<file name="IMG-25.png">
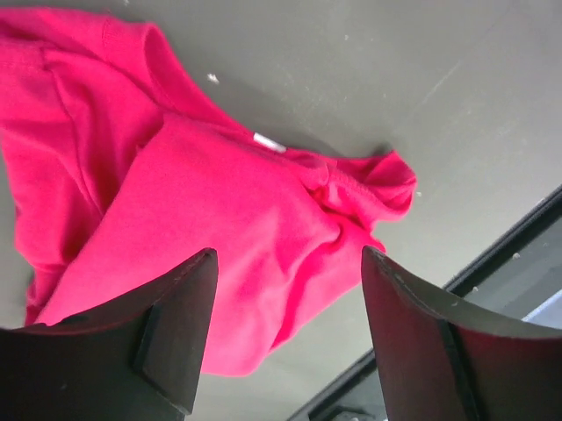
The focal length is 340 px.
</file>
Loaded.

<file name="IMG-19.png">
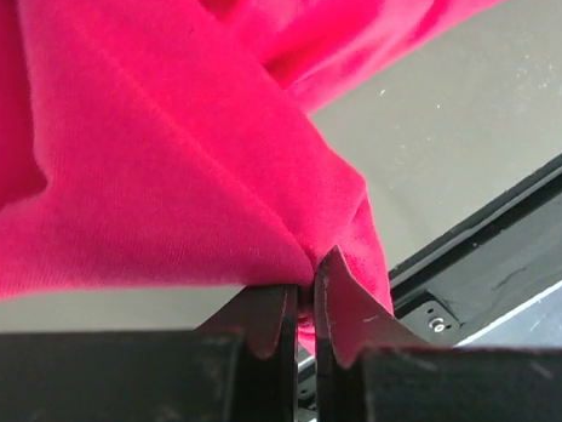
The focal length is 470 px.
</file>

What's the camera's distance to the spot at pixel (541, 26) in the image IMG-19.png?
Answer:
256 mm
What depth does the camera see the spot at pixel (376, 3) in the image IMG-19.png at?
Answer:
200 mm
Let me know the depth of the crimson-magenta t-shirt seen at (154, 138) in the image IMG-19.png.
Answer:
130 mm
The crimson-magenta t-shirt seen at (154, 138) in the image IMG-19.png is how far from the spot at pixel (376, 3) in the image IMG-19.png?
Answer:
126 mm
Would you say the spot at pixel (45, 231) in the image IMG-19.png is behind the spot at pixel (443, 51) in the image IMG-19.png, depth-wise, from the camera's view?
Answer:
No
